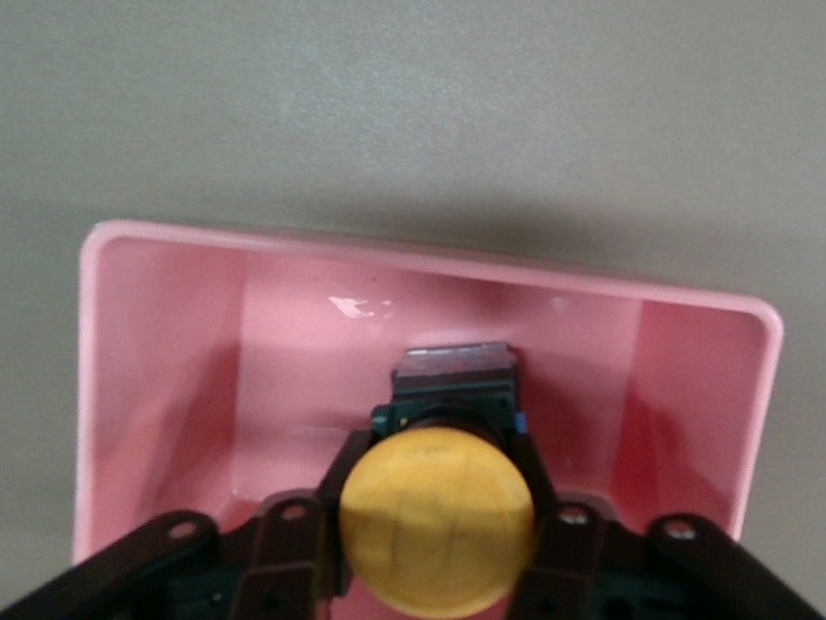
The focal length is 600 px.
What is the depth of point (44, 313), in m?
0.19
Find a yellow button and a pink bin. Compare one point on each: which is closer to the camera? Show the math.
Yellow button: pixel (436, 502), depth ≈ 12.1 cm
Pink bin: pixel (236, 349), depth ≈ 18.7 cm
Comparison: 12.1 < 18.7
Closer to the camera: yellow button
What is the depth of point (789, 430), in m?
0.20
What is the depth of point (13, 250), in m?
0.18
